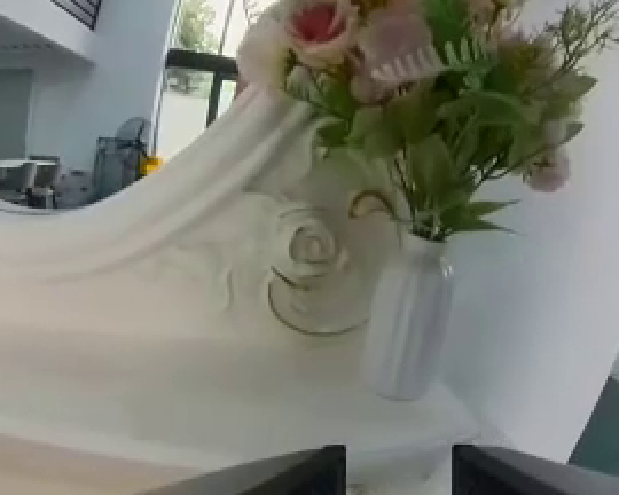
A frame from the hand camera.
Query: Find out if pixel [434, 461] is farther than 0.1 meters from the camera
Answer in JSON.
Result: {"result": true}
Query: is there a vase here
Answer in JSON.
Result: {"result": true}
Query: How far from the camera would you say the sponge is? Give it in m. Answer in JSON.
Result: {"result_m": null}
